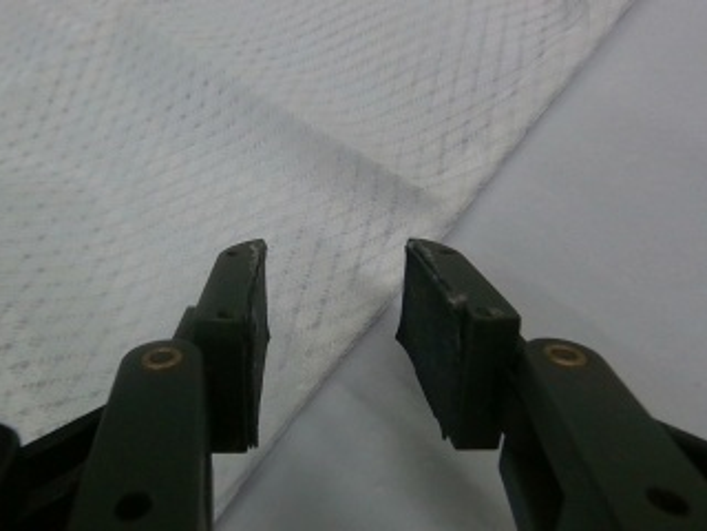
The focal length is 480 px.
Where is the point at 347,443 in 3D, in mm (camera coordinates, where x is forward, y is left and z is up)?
(111, 1, -41)

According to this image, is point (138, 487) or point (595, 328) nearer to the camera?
point (138, 487)

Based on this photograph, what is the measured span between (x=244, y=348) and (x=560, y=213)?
10.0cm

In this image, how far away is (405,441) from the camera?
0.111 metres

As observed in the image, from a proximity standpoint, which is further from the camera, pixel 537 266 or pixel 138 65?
pixel 138 65

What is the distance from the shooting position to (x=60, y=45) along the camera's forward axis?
0.177 m

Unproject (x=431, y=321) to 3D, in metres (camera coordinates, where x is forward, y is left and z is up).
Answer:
(0.086, -0.014, -0.010)

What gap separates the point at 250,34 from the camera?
0.175m

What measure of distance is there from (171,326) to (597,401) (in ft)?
0.303

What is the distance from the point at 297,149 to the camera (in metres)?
0.149

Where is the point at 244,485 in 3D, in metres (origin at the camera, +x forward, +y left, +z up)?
(0.108, 0.025, -0.050)

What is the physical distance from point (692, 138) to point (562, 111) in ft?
0.114

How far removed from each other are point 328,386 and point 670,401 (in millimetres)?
76

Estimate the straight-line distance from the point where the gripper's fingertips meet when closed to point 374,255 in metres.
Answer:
0.022

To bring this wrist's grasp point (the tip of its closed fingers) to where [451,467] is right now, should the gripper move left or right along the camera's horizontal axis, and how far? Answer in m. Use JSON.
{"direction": "right", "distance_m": 0.023}

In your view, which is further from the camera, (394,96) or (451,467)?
(394,96)

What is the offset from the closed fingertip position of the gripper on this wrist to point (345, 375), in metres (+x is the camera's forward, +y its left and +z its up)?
(0.006, 0.000, -0.020)

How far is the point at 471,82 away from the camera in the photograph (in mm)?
157

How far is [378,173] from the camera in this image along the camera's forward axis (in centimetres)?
14.4

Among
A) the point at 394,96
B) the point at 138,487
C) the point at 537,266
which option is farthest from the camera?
the point at 394,96

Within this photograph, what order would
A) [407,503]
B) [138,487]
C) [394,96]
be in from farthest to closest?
[394,96] > [407,503] > [138,487]

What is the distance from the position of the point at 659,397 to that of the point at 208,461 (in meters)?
0.103

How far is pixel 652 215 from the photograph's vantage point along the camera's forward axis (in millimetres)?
133

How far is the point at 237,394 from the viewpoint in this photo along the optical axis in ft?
0.238

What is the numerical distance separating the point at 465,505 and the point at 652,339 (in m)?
0.059

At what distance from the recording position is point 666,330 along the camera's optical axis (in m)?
0.119

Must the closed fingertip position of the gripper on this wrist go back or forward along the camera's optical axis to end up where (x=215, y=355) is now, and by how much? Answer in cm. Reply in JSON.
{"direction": "back", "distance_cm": 4.2}
